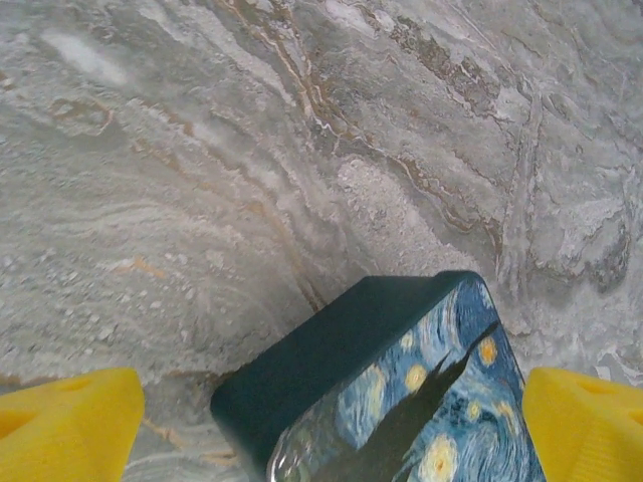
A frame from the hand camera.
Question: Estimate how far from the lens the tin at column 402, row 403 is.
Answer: Approximately 15.8 cm

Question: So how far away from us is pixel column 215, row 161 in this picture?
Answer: Approximately 19.8 cm

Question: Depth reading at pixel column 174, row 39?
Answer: Approximately 19.2 cm

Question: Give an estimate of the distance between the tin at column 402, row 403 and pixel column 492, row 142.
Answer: Approximately 25.2 cm

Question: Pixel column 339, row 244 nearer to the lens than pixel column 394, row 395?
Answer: No

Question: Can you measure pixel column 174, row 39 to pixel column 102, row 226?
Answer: Approximately 9.8 cm

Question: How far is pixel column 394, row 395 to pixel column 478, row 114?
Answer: Approximately 25.3 cm

